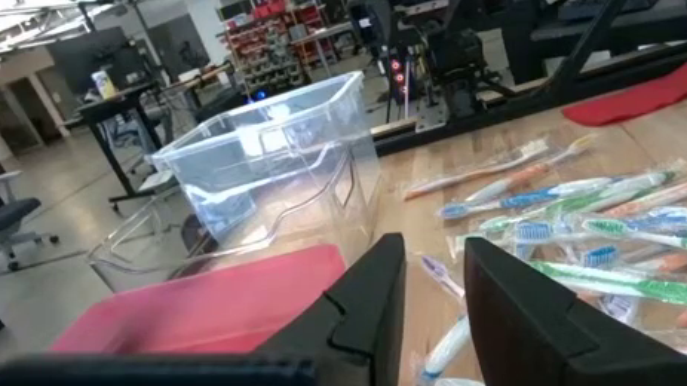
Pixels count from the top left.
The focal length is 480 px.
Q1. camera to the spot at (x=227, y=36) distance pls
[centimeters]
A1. approximately 447.5 centimeters

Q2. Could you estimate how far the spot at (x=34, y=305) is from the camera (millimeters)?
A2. approximately 2902 millimeters

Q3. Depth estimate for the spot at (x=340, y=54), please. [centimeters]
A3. approximately 448.0 centimeters

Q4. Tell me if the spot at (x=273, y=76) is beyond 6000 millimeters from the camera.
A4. no

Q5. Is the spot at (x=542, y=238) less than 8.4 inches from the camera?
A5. no

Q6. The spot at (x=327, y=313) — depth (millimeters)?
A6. approximately 70 millimeters

